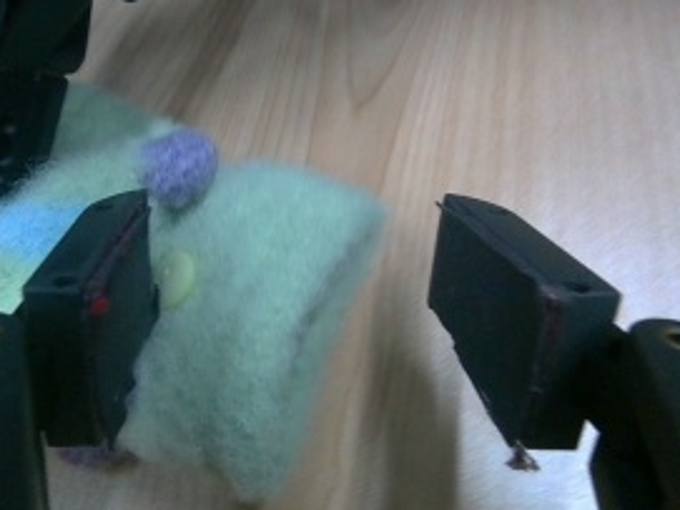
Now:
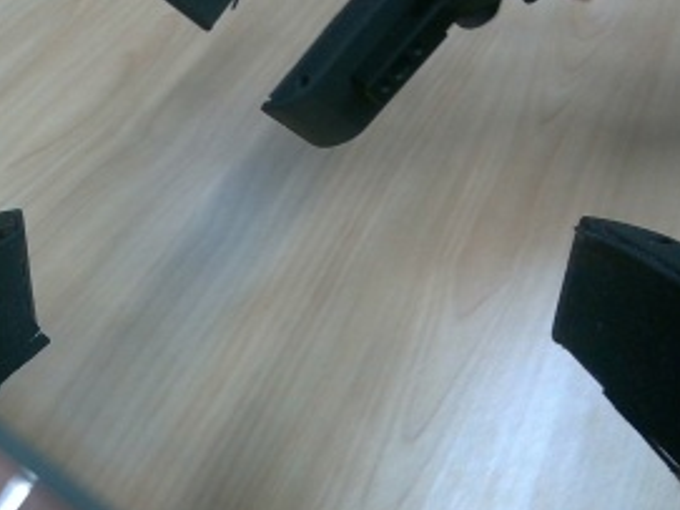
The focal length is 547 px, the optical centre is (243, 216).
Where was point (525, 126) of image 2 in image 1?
[329, 128]
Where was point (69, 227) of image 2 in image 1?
out of view
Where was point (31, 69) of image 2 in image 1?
out of view
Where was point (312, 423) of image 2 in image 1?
out of view
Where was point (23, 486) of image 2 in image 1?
out of view
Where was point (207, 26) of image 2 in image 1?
moved
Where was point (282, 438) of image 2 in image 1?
out of view
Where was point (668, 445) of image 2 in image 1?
on the gripper
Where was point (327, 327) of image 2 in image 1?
out of view
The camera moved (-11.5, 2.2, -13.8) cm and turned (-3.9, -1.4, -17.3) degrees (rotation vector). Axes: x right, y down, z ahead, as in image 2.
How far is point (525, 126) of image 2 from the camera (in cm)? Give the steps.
In image 1: (329, 128)
Lens distortion: small
Without the rotation = (329, 128) rotated by (3.9, 1.4, 17.3) degrees = (372, 122)
Parallax in x = 372 - 525 = -153 px
Pixels from centre = 372 - 243 = 129 px
Depth = (focal length * move right - pixels from centre * move ahead) / parallax = (547 * (-11.5) - 129 * (-13.8)) / (-153) = (-6290.5 - (-1780.2)) / (-153) = -4510.3 / (-153) = 29.5 cm
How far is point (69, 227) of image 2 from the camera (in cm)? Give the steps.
In image 1: out of view, so can't triangulate
Estimated depth ≈ 26.1 cm
